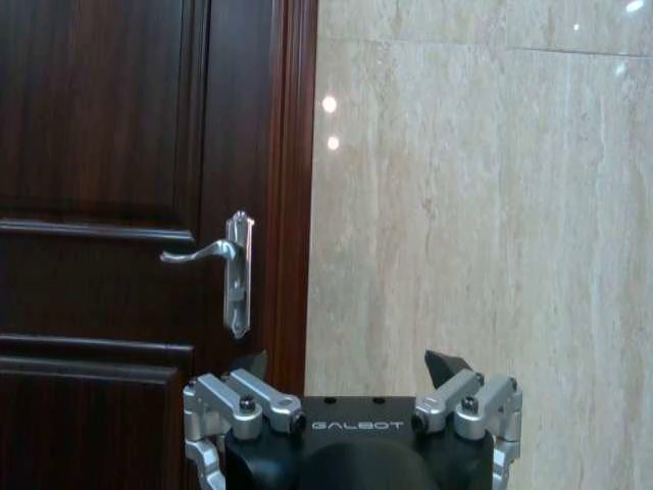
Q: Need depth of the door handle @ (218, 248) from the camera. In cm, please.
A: It's 48.1 centimeters away.
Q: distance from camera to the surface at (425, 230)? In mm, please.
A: Around 426 millimeters.
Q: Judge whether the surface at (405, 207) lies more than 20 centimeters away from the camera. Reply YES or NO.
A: YES
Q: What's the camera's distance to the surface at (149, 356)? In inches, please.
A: 20.8 inches or so.
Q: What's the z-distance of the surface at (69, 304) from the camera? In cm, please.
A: Depth: 53.1 centimeters.
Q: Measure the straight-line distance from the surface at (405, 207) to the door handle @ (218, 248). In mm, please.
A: About 268 millimeters.
